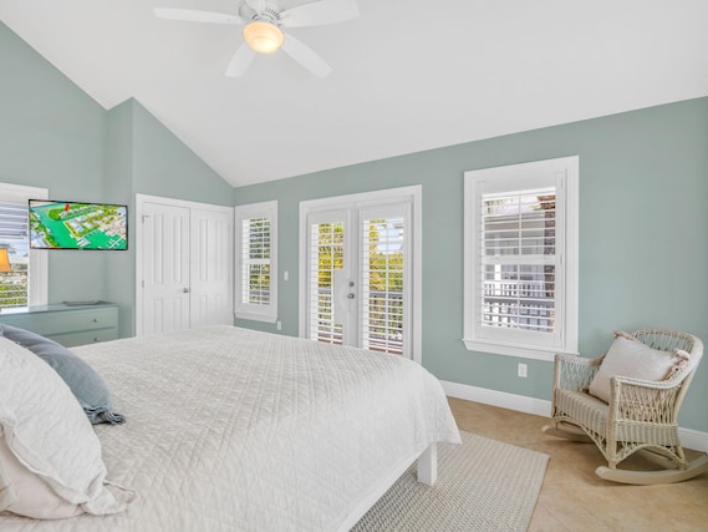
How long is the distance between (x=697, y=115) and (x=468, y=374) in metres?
2.55

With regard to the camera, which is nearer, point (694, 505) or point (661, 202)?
point (694, 505)

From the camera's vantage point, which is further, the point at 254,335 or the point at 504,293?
the point at 504,293

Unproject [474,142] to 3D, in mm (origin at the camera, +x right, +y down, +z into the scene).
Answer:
(1096, -1121, 3409)

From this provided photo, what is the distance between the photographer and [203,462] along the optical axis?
102cm

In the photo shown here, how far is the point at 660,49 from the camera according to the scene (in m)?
2.38

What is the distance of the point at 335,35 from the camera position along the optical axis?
109 inches

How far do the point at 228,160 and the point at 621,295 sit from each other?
14.4 ft

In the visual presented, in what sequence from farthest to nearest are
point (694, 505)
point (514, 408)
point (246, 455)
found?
1. point (514, 408)
2. point (694, 505)
3. point (246, 455)

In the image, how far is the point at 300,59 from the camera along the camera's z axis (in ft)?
7.78

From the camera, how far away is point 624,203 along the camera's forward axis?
2.78m

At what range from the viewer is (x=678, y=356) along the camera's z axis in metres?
2.24

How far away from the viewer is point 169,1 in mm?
2886

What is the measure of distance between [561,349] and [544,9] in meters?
2.38

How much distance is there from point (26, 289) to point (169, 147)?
7.13 ft

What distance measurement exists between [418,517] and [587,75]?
2.98m

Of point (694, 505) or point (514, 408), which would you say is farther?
point (514, 408)

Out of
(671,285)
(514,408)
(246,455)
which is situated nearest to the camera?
(246,455)

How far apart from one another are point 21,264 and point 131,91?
217 centimetres

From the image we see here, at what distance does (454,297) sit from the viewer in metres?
3.50

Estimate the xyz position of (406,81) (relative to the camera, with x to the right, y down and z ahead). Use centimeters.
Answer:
(42, -149, 303)

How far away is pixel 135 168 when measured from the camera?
4.12 m

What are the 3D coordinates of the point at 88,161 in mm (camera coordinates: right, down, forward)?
(-3095, -1219, 4267)
